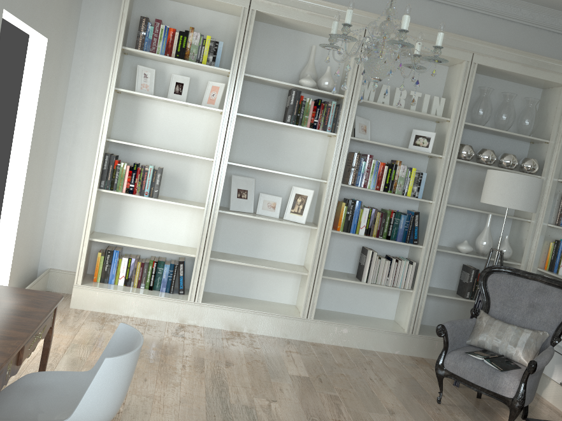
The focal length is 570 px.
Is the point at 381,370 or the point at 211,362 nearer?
the point at 211,362

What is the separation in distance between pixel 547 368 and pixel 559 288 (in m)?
0.87

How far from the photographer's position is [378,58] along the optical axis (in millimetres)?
2701

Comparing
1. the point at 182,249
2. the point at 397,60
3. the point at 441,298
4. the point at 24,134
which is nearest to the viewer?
the point at 397,60

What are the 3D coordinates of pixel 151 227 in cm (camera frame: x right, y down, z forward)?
(-113, 15, 496)

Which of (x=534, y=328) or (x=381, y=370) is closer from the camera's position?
(x=534, y=328)

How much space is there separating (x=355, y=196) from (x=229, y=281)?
139 cm

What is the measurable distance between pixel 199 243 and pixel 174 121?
1.09 meters

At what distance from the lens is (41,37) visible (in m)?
3.89

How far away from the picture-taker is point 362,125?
194 inches

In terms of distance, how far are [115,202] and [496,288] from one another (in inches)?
126

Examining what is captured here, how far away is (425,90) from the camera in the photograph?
517cm

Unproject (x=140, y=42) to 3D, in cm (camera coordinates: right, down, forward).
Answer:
(-114, -136, 457)

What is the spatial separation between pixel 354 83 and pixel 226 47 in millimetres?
1153

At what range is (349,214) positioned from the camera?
4.89 metres

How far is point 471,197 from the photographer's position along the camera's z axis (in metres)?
5.36

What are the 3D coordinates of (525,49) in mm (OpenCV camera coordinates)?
(2303, -1516, 5267)

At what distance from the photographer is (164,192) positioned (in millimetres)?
4944

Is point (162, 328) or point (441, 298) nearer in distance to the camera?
point (162, 328)

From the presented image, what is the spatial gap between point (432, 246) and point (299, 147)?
147 cm

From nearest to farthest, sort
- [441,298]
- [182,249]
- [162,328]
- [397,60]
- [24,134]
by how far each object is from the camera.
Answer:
[397,60] → [24,134] → [162,328] → [182,249] → [441,298]

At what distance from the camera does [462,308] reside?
5.49 m

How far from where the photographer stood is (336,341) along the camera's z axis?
4932 mm
